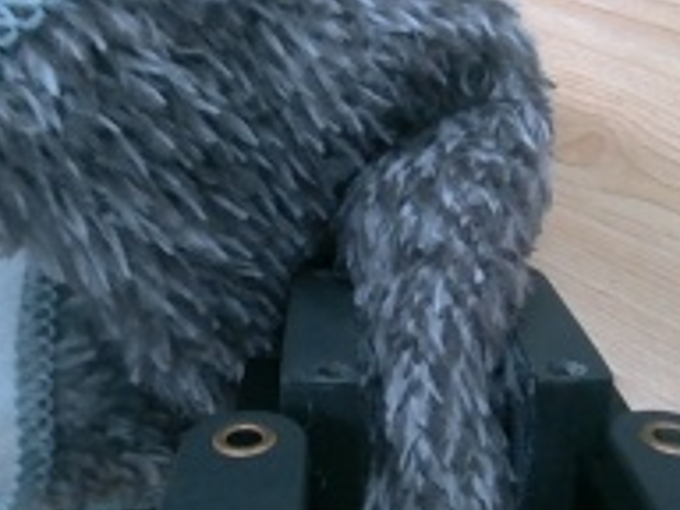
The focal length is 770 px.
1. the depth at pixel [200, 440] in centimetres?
approximately 7.2 cm
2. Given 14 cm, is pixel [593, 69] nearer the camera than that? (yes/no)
no
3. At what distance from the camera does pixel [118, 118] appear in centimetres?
approximately 8.9 cm
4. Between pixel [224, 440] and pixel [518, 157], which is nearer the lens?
pixel [224, 440]
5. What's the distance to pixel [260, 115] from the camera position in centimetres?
approximately 9.5 cm
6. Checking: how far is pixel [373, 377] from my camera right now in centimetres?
approximately 8.2 cm
